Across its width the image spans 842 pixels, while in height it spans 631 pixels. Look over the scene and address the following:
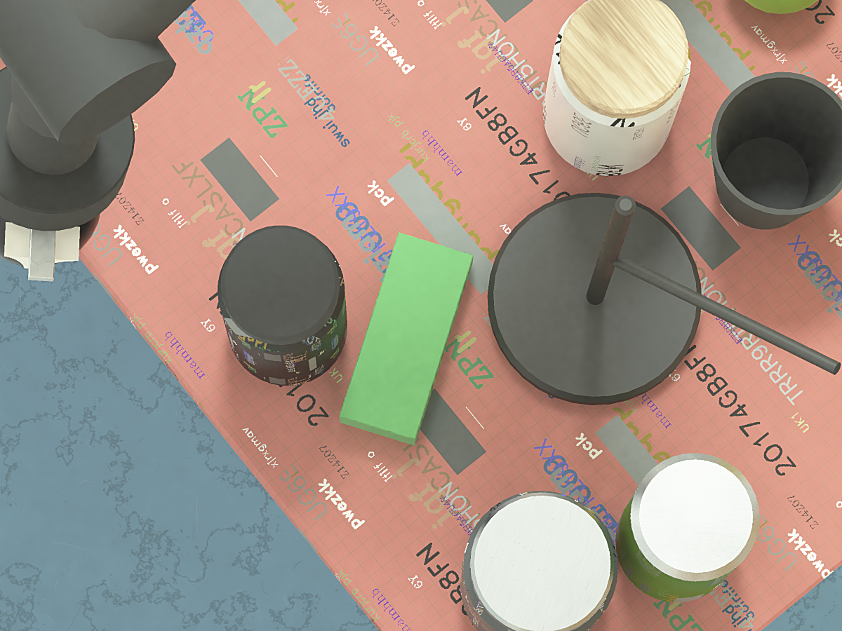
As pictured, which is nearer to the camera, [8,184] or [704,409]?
[8,184]

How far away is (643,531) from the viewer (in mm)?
1650

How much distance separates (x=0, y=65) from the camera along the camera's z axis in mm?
1817

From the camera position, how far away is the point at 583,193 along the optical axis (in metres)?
1.795

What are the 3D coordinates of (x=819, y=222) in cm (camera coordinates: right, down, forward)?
(22.2, -5.2, 180.5)

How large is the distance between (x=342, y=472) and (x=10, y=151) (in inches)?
11.32

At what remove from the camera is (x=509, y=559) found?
1.663 m

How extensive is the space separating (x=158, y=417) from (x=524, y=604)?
3.563 ft

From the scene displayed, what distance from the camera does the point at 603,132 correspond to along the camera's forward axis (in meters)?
1.708

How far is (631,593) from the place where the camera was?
1767 mm

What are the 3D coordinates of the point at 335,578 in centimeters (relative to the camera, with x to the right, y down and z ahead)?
(-7.1, 21.8, 268.5)

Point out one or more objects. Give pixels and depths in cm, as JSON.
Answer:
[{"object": "jar", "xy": [615, 84], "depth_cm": 167.4}]

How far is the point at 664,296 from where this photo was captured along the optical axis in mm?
1783

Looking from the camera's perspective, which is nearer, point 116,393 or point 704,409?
point 704,409

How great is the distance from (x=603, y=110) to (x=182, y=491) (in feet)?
3.585

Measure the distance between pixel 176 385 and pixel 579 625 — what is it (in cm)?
109.7

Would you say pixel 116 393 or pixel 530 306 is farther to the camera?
pixel 116 393

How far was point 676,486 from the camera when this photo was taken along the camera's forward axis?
165.5cm
